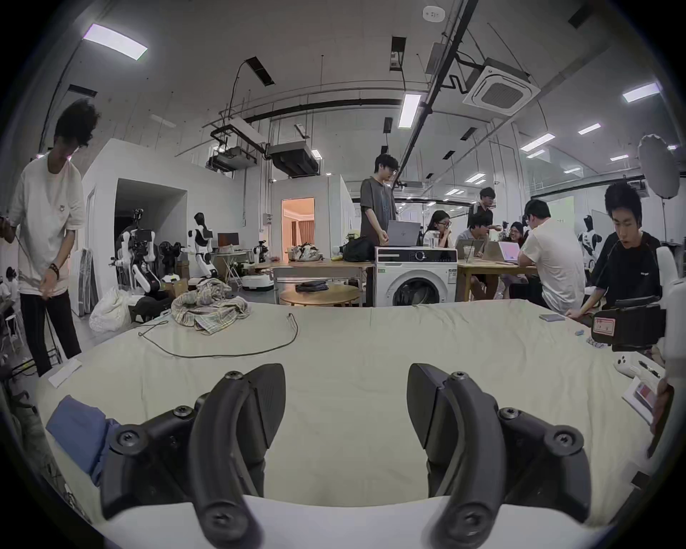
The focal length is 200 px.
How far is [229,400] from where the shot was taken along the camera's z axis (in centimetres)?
6.9

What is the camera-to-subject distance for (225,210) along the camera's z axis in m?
4.980

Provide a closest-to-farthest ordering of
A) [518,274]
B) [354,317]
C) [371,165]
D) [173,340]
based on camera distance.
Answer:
[173,340]
[354,317]
[518,274]
[371,165]

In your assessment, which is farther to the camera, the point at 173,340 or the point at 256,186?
the point at 256,186

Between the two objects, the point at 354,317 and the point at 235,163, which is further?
the point at 235,163

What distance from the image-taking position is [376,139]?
6.588 m

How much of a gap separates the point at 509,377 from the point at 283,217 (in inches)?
269.30

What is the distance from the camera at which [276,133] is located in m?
5.242

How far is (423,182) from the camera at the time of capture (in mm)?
7528

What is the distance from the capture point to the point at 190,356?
45.0cm

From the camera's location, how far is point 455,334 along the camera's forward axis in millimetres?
610

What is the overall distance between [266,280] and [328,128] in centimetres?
567.0

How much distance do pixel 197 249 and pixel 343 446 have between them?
12.814ft

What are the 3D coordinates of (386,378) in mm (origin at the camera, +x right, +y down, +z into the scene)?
(98, 237, 423)

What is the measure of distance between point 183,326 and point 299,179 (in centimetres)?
639.7

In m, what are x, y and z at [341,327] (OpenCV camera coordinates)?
(-0.009, 0.192, 0.737)

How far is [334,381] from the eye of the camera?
0.418 meters

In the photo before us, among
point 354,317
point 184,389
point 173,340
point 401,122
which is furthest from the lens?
point 401,122

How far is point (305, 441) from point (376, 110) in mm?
7244

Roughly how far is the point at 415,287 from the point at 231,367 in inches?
50.04

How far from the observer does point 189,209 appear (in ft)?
12.307

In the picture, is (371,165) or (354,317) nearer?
(354,317)

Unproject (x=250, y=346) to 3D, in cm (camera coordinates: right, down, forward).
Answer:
(-28.7, 21.9, 56.3)
